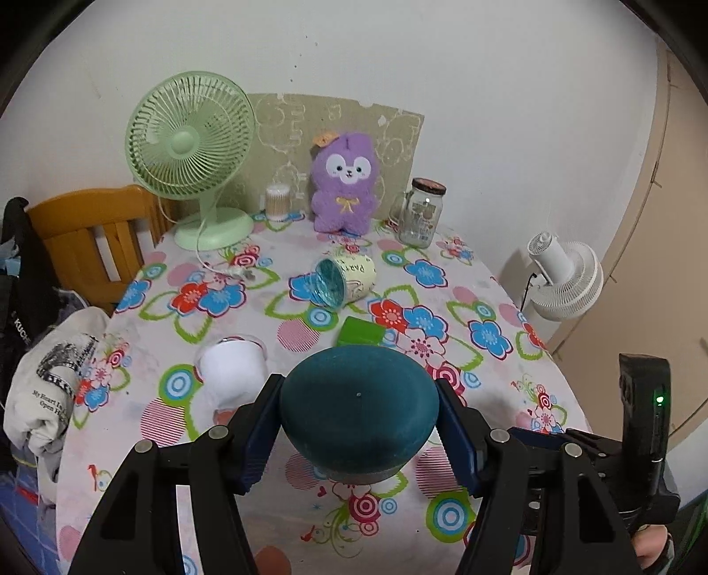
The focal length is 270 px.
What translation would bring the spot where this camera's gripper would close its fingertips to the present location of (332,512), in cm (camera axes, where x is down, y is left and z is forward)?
(14.5, 2.1, 6.0)

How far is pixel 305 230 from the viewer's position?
556 millimetres

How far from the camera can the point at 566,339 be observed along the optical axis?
3.610 ft

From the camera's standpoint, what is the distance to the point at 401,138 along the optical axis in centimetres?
53.4

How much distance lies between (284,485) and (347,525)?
0.067m

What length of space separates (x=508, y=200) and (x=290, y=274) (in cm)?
67.9

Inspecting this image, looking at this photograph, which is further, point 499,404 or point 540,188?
point 540,188

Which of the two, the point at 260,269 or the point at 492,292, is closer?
the point at 260,269

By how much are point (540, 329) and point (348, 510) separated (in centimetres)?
129.8

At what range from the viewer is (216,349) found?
0.727 ft

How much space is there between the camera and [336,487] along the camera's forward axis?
21.0 centimetres

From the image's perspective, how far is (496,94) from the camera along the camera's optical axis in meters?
0.459

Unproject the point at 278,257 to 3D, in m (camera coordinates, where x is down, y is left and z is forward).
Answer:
(-0.092, 0.138, 0.466)

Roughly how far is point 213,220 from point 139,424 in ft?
1.351

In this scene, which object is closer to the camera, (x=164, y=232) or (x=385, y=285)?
(x=385, y=285)

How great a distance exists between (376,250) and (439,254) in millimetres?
148

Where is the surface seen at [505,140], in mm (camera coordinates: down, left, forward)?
(-455, -403, 551)

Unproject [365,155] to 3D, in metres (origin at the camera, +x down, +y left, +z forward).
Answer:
(-0.321, -0.019, 0.507)

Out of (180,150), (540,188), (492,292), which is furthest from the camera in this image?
(540,188)

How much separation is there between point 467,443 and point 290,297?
351mm

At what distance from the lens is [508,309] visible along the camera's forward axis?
0.466 metres

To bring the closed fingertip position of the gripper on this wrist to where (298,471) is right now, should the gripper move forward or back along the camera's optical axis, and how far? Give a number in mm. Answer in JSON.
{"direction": "forward", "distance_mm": 86}

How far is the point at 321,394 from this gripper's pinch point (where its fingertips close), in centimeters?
4.4

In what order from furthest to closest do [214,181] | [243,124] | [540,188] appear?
[540,188] → [214,181] → [243,124]

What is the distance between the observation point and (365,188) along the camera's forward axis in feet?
1.703

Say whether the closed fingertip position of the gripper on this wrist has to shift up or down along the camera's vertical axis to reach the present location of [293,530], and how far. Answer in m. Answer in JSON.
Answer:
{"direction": "down", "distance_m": 0.156}

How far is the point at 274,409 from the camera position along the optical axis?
9.4cm
